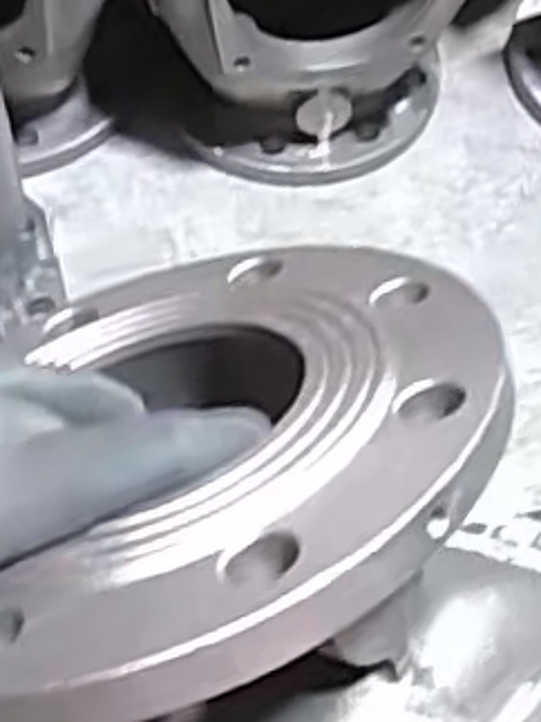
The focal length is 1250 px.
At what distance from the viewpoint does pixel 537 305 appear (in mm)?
837

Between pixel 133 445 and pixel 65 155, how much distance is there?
0.59 meters

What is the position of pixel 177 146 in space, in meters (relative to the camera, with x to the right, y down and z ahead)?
(-0.066, -0.156, 0.908)

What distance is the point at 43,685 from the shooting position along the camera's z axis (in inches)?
11.52

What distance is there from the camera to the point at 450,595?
1.288 ft

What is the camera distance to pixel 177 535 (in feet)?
1.06

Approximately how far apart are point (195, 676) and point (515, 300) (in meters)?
0.59

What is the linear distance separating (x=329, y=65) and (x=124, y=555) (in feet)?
1.75

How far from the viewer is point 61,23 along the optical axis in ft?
2.53

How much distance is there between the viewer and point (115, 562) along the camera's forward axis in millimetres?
322

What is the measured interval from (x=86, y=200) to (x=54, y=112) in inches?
2.62

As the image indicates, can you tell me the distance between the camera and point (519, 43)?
946 millimetres

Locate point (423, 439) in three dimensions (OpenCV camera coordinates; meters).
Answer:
(0.040, 0.020, 0.328)

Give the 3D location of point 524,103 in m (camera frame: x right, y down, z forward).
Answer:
(0.190, -0.193, 0.919)

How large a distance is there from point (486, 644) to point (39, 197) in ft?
1.92

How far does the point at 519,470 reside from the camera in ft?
2.53

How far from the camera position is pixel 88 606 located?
31.1cm

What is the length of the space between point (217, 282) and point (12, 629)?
0.550 ft
